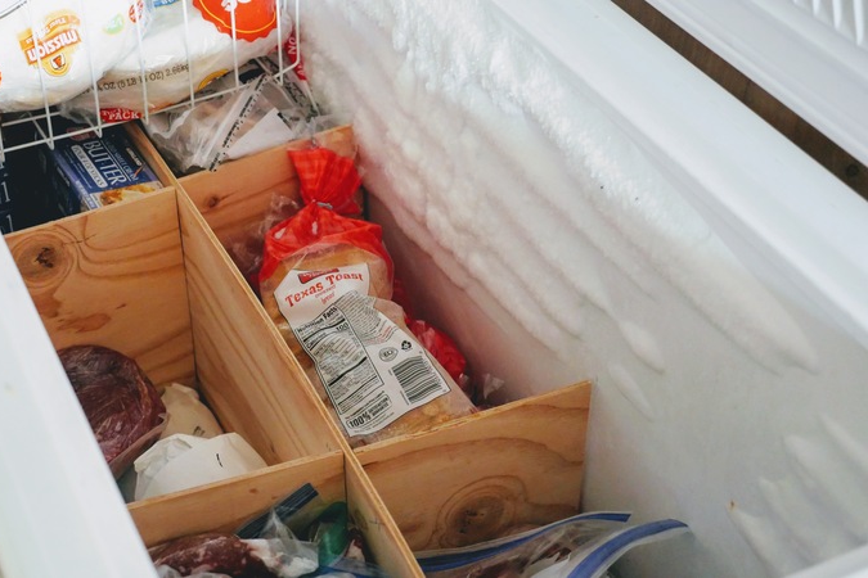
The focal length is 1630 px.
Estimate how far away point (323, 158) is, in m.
1.75
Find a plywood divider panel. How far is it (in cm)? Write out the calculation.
Pixel: (248, 357)
Edge pixels: (179, 193), (297, 457)
Span in the image = sqrt((297 - 179)^2 + (457 - 193)^2) = 289 px
Actual span: about 29.3 cm
Depth = focal length * actual span / span in the image = 1630 * 29.3 / 289 = 165.3 cm
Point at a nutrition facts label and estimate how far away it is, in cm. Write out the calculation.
Pixel: (356, 348)
Edge pixels: (295, 270), (406, 411)
Span in the image = sqrt((406 - 295)^2 + (411 - 270)^2) = 179 px
Actual span: about 17.7 cm
Depth = focal length * actual span / span in the image = 1630 * 17.7 / 179 = 161.2 cm
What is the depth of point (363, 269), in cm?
168.6
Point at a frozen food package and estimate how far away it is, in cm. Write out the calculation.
Pixel: (350, 312)
Edge pixels: (291, 153), (401, 433)
Span in the image = sqrt((401 - 291)^2 + (433 - 153)^2) = 301 px
Actual span: about 30.3 cm
Depth = focal length * actual span / span in the image = 1630 * 30.3 / 301 = 164.1 cm
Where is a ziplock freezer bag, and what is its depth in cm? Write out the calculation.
Pixel: (233, 125)
Edge pixels: (156, 145), (311, 108)
Span in the image = sqrt((311 - 156)^2 + (145 - 108)^2) = 159 px
Actual span: about 17.4 cm
Depth = focal length * actual span / span in the image = 1630 * 17.4 / 159 = 178.4 cm
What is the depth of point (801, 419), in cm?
127.9
